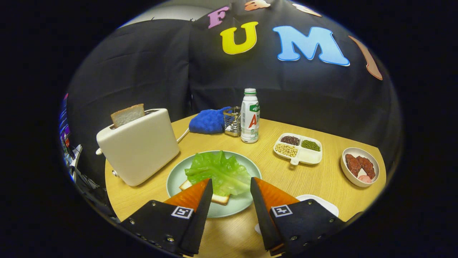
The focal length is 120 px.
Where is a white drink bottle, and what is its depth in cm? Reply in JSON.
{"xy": [249, 116], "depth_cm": 36.9}
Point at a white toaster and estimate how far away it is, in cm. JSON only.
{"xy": [139, 148], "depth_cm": 20.8}
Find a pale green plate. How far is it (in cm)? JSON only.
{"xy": [247, 202], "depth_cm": 17.8}
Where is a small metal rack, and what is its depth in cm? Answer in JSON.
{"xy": [232, 122], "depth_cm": 45.9}
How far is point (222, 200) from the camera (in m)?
0.172
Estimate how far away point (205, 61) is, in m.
0.753
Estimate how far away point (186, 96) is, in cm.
105.2
